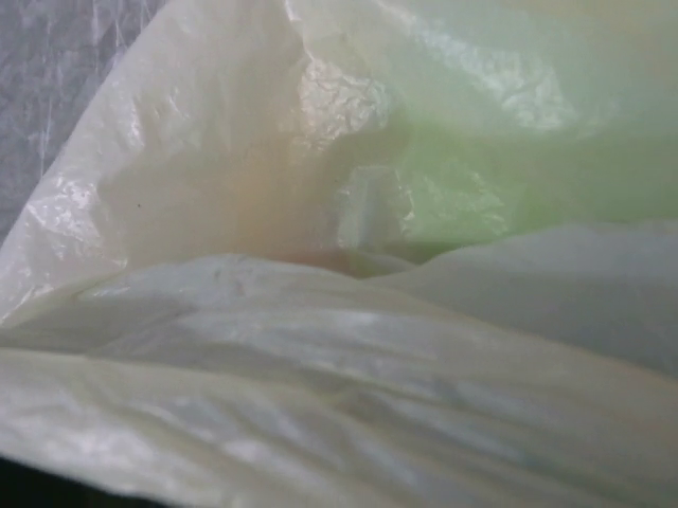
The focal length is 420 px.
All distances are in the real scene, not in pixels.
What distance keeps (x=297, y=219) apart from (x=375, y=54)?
0.066 m

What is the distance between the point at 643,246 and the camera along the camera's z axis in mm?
104

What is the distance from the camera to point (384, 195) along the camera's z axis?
148mm

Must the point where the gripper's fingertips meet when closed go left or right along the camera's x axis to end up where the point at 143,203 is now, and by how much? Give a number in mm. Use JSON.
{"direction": "left", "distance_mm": 72}

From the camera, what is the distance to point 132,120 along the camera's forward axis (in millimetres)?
159

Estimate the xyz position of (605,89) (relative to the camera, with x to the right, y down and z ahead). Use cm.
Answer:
(6.7, -4.2, 10.7)

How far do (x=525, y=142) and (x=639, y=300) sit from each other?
52 millimetres

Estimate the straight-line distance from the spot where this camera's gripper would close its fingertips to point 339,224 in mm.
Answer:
30

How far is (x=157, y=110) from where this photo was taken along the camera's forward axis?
0.158 metres

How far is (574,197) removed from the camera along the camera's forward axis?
12.0cm

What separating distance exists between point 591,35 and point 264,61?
4.21 inches

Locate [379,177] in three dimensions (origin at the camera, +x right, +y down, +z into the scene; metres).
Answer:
(0.011, -0.027, 0.148)

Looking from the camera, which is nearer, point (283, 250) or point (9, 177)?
point (283, 250)

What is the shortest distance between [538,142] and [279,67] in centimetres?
9.6

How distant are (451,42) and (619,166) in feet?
0.193

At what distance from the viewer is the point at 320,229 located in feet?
0.533

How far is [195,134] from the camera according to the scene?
157 millimetres

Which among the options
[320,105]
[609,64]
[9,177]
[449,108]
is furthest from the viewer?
[9,177]

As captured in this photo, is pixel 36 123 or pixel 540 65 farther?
pixel 36 123

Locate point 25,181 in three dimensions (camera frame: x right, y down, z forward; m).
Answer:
(-0.219, -0.048, 0.281)

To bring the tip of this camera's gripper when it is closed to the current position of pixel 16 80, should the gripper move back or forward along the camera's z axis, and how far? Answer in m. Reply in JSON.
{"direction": "forward", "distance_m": 0.119}

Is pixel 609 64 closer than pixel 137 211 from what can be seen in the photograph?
Yes

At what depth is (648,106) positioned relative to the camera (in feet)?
0.340

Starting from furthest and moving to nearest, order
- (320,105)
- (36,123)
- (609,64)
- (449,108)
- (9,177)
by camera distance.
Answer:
(9,177) > (36,123) > (320,105) > (449,108) > (609,64)

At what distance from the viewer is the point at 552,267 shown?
4.38 inches

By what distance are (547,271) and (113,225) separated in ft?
0.492

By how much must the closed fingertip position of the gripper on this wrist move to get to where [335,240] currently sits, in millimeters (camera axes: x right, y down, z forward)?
(1, -23, 11)
